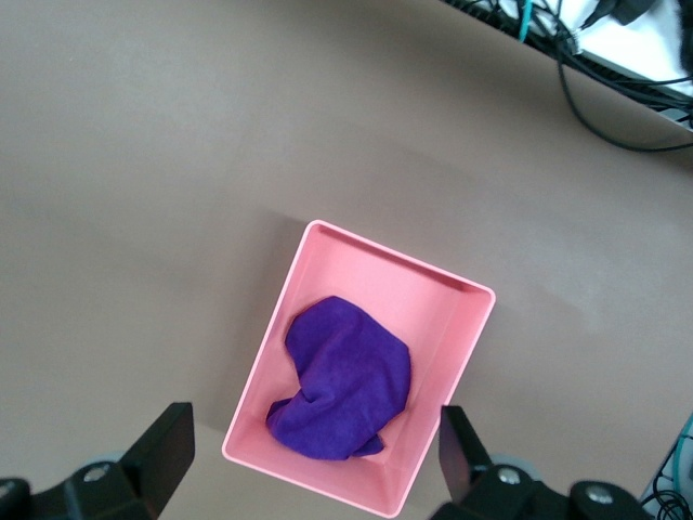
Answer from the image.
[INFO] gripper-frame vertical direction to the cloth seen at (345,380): Down
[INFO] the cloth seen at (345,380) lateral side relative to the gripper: Right
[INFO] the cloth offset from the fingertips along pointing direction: 0.39 m
